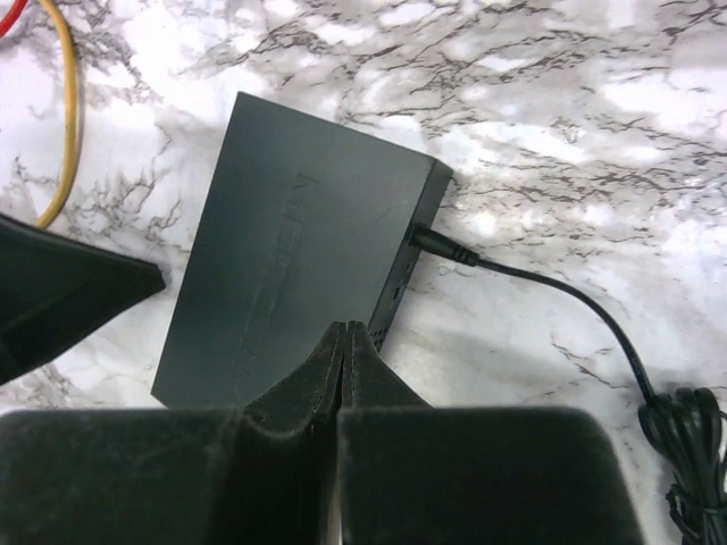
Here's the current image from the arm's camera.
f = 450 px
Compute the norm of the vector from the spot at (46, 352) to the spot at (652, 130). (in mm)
263mm
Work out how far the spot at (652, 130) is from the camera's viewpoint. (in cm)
15.1cm
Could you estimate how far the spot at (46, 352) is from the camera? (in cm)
20.1cm
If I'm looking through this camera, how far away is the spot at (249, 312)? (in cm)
19.8cm
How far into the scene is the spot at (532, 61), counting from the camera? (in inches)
6.6in
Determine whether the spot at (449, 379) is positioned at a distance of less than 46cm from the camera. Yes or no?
yes
